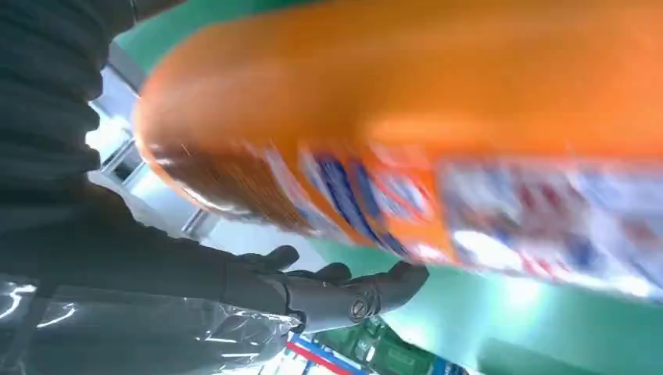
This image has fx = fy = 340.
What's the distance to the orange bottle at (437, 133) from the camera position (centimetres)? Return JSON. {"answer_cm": 7.0}
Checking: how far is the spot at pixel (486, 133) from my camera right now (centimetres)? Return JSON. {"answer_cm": 6.5}
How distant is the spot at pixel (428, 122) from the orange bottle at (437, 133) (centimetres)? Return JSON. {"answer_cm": 0.3}
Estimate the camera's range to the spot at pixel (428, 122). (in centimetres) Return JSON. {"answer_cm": 7.1}
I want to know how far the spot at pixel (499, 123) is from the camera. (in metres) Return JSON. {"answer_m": 0.064}
